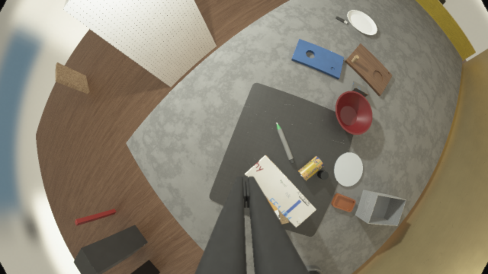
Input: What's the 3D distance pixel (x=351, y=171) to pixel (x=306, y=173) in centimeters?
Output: 15
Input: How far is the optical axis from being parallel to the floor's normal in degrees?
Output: 10
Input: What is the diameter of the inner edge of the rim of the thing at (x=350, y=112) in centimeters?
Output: 11
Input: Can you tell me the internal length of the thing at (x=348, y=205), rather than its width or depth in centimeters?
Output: 6
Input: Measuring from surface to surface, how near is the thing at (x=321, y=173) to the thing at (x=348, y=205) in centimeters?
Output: 6
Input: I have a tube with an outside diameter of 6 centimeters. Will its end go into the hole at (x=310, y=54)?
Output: nope
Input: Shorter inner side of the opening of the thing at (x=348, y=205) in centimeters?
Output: 3
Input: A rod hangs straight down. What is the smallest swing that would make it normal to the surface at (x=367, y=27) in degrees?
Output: 1
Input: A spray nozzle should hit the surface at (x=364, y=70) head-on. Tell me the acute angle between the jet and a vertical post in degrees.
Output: 0
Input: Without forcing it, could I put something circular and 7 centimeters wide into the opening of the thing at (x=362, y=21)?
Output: yep
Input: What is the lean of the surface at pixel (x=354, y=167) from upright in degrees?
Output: 90
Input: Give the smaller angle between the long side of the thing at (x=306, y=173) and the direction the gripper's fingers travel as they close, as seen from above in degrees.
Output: 38
